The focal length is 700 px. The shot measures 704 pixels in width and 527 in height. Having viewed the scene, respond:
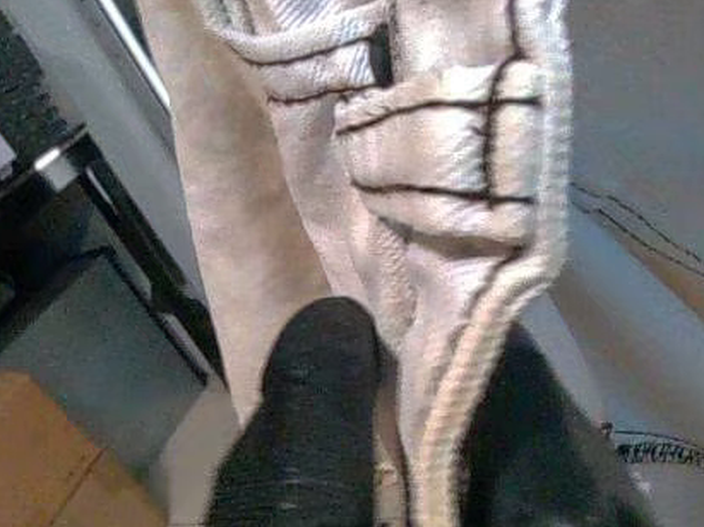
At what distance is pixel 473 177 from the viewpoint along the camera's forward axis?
65 mm

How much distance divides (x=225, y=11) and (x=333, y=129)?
24mm

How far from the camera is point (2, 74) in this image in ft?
3.56

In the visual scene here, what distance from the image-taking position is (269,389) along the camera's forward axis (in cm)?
7.2

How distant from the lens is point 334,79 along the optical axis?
0.09 m

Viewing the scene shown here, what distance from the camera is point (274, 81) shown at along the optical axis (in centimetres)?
9.9

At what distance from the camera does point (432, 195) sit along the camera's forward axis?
0.226ft

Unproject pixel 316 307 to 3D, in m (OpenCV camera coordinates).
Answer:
(-0.005, 0.006, 0.089)

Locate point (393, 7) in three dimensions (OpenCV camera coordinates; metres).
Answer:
(0.005, -0.029, 0.080)

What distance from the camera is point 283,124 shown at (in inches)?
4.01

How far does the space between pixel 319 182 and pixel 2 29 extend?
1.20 m

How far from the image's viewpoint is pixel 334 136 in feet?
0.31

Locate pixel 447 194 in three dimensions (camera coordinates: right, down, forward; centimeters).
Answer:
(0.9, -0.7, 6.7)

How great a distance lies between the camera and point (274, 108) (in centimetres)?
10.2

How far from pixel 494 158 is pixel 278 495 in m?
0.04
